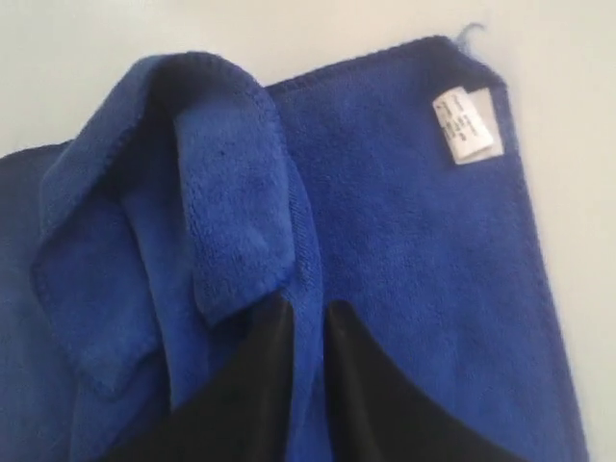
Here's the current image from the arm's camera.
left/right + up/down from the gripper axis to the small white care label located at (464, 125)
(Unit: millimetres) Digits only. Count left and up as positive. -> [-60, 40]
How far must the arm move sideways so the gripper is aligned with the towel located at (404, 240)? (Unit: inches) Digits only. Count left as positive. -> -1.5
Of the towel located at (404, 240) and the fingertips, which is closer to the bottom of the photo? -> the fingertips
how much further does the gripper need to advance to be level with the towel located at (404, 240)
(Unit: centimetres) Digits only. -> 6.4
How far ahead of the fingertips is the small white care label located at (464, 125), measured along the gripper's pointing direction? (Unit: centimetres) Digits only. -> 7.5
